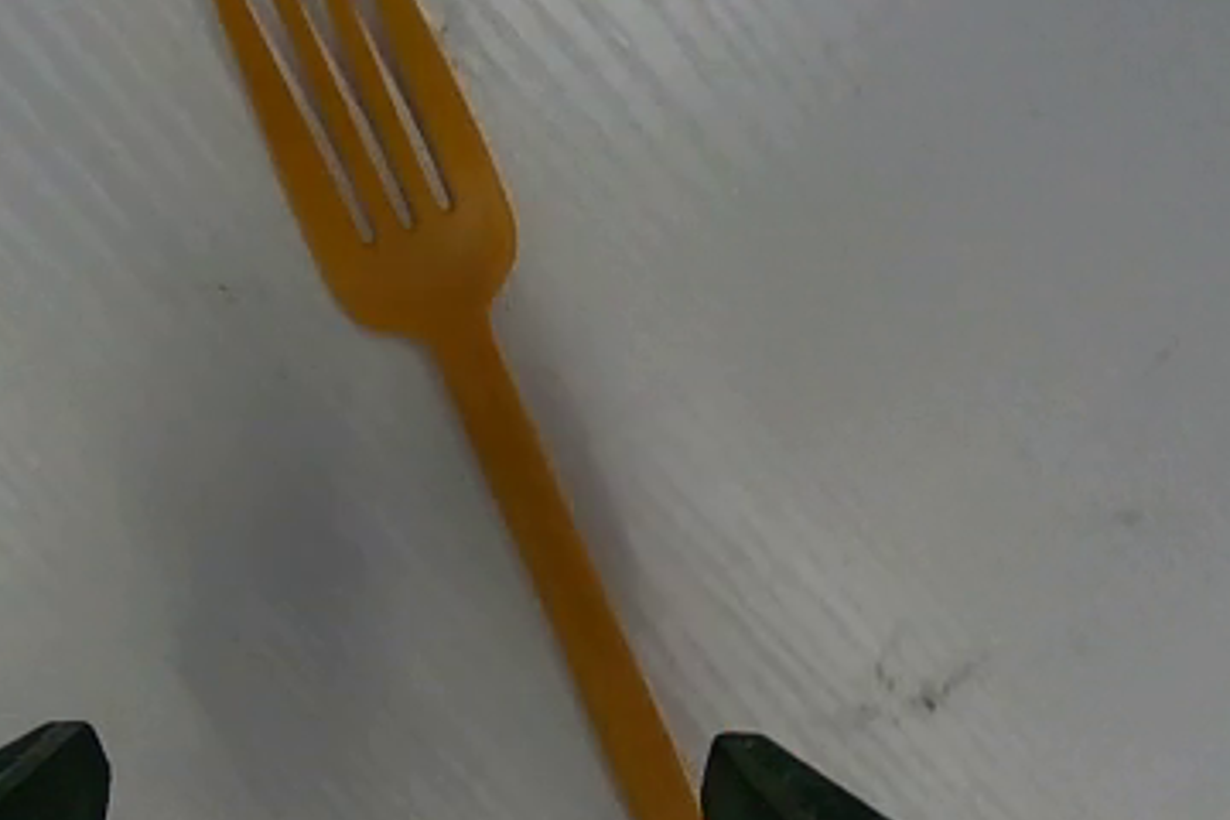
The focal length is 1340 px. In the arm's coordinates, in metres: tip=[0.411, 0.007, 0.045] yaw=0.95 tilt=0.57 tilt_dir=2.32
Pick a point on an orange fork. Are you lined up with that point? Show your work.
Orange fork: pixel (415, 257)
Where the gripper would land: (384, 679)
Offset right in the picture ≈ 0.004 m
Offset up in the picture ≈ 0.052 m
Picture right, in the arm's axes = (cos(yaw), sin(yaw)) = (cos(0.95), sin(0.95)) = (0.582, 0.813)
Picture up, in the arm's axes = (-sin(yaw), cos(yaw)) = (-0.813, 0.582)
Move = offset right × picture right + offset up × picture up = 0.004 × (0.582, 0.813) + 0.052 × (-0.813, 0.582) = (-0.040, 0.034) m
Goal = tip + move = (0.411, 0.007) + (-0.040, 0.034) = (0.371, 0.041) m
Length of the move = √((-0.040)² + 0.034²) = 0.052 m
Lined up (within 0.02 m)? 0.052 ≥ 0.02, so no
